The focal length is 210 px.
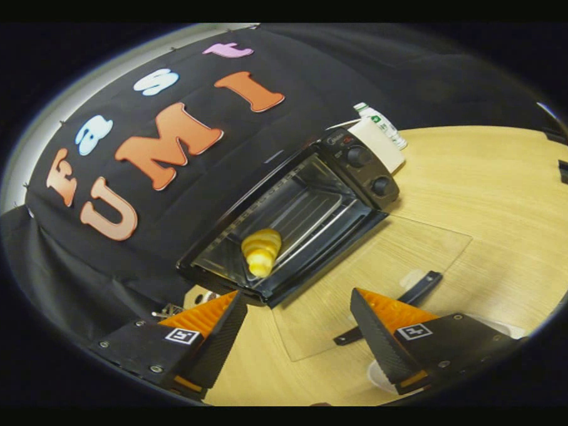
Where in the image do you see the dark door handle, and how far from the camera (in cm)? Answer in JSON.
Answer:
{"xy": [423, 287], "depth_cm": 14.9}

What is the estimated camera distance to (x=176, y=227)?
67.4cm

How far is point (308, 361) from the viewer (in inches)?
7.82

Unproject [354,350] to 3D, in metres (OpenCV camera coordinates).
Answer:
(0.080, 0.183, 0.177)

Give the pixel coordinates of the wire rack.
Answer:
[304, 218]

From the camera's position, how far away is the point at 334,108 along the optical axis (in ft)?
2.309

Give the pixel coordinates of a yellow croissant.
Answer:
[261,250]

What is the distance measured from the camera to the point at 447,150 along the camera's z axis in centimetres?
33.1

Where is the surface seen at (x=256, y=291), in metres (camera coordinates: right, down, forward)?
(-0.049, 0.153, 0.325)

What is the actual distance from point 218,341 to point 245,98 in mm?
756

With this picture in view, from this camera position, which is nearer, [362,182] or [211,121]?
[362,182]

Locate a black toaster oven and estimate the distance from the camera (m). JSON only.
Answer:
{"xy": [354, 171], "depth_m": 0.276}

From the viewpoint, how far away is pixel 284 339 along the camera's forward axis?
26.0 cm

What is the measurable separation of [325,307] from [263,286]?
117 mm

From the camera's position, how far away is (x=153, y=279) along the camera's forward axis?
70.0 centimetres

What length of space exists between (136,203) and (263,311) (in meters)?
0.605

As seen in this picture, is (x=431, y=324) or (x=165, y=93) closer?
(x=431, y=324)

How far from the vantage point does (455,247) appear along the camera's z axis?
18.5cm

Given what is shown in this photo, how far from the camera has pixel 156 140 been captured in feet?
1.824

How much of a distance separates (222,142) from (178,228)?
0.382 metres

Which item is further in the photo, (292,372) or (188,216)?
(188,216)

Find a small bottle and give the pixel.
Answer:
(382, 122)
